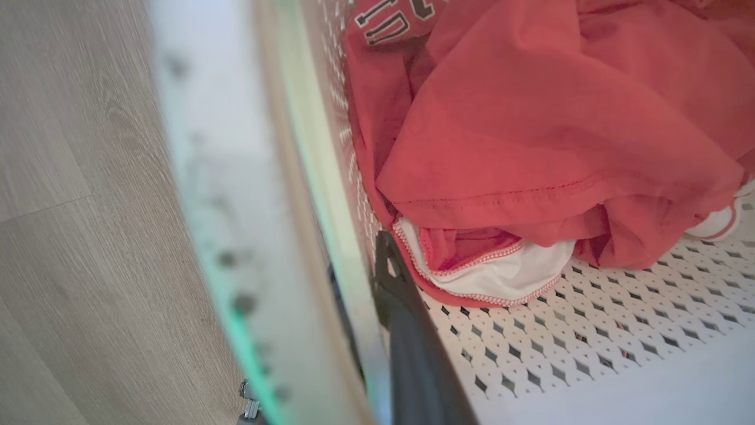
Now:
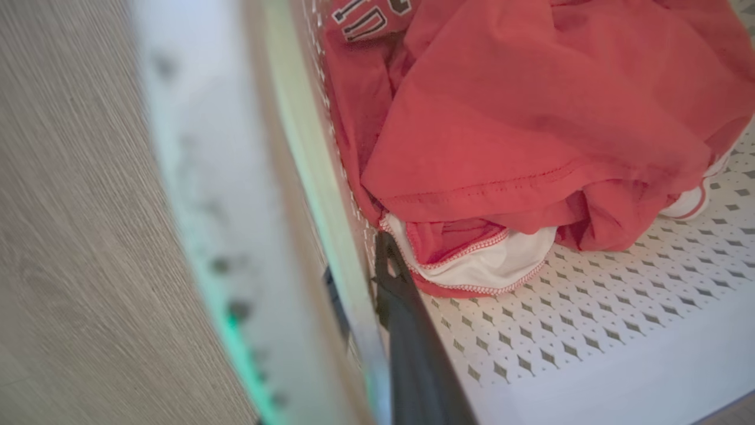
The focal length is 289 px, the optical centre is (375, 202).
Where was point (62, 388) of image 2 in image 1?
[116, 210]
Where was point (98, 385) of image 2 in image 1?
[143, 209]
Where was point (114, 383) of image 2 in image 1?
[155, 209]
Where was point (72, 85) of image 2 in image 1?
out of view
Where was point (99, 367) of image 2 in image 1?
[147, 194]
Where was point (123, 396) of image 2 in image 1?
[159, 222]
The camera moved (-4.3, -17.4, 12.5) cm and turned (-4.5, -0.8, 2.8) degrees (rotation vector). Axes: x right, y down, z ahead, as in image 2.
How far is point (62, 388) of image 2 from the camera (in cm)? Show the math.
Same point in image 1: (116, 210)
Lens distortion: too large to triangulate
Depth ~ 24.7 cm
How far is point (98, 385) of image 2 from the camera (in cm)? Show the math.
Same point in image 1: (143, 209)
Lens distortion: too large to triangulate
Depth ~ 25.1 cm
